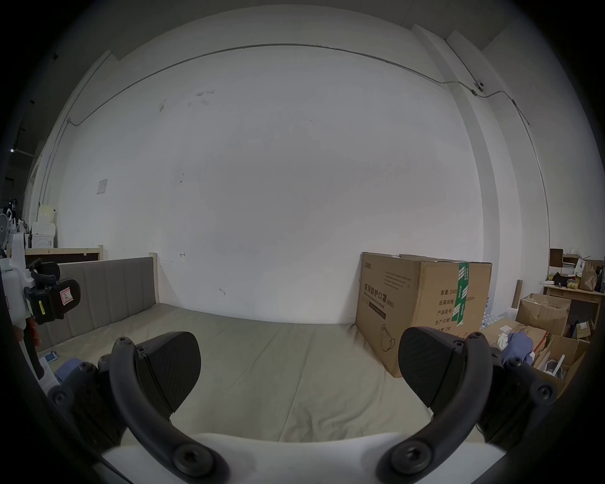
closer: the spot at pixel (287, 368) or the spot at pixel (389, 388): the spot at pixel (389, 388)
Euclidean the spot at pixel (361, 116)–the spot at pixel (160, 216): 176.8 cm
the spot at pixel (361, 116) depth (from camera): 115.3 cm
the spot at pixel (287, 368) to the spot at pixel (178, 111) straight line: 213.7 cm
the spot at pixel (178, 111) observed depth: 110.8 cm
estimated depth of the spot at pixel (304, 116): 114.6 cm
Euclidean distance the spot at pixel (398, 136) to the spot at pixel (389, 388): 162.5 cm
